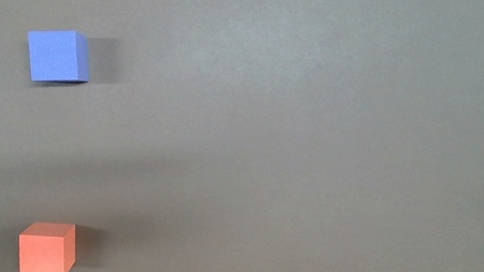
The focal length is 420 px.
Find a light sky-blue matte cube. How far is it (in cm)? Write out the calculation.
Location: (59, 59)
Opposite edges: (58, 31), (58, 81)
Apparent span = 81 - 31 = 50 px
Actual span ≈ 6.0 cm
Distance from the camera = focal length * actual span / apparent span = 420 * 6.0 / 50 = 50.4 cm
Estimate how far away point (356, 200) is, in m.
0.617
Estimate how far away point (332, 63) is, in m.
0.577
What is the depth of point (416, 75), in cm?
57.8
